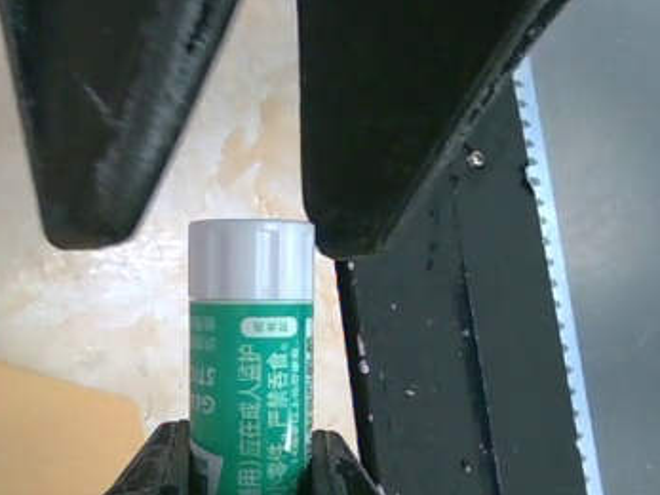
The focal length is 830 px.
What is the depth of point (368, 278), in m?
0.372
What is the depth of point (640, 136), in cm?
46.2
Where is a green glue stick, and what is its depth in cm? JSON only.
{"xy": [250, 269], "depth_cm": 11.9}
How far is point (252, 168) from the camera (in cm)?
35.9
